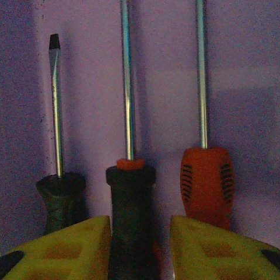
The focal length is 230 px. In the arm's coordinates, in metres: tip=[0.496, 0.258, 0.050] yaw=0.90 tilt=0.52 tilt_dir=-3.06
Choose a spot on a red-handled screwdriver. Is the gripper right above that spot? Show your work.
Red-handled screwdriver: at (206, 181)
Where the gripper would land: (146, 220)
Offset right in the picture ≈ 0.025 m
Offset up in the picture ≈ 0.018 m
Picture right, in the arm's axes = (cos(yaw), sin(yaw)) = (cos(0.90), sin(0.90)) = (0.622, 0.783)
Picture up, in the arm's axes = (-sin(yaw), cos(yaw)) = (-0.783, 0.622)
Move = offset right × picture right + offset up × picture up = 0.025 × (0.622, 0.783) + 0.018 × (-0.783, 0.622) = (0.001, 0.031) m
Goal = tip + move = (0.496, 0.258) + (0.001, 0.031) = (0.497, 0.289) m
Distance to move = √(0.001² + 0.031²) = 0.031 m
Lined up (within 0.02 m)? 0.031 ≥ 0.02, so no
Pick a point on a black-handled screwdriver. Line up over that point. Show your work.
Black-handled screwdriver: at (130, 199)
Where the gripper would land: (146, 220)
Offset right in the picture ≈ -0.006 m
Offset up in the picture ≈ 0.009 m
Picture right, in the arm's axes = (cos(yaw), sin(yaw)) = (cos(0.90), sin(0.90)) = (0.622, 0.783)
Picture up, in the arm's axes = (-sin(yaw), cos(yaw)) = (-0.783, 0.622)
Move = offset right × picture right + offset up × picture up = -0.006 × (0.622, 0.783) + 0.009 × (-0.783, 0.622) = (-0.011, 0.001) m
Goal = tip + move = (0.496, 0.258) + (-0.011, 0.001) = (0.485, 0.259) m
Distance to move = √((-0.011)² + 0.001²) = 0.011 m
Lined up already (within 0.02 m)? 0.011 < 0.02, so yes
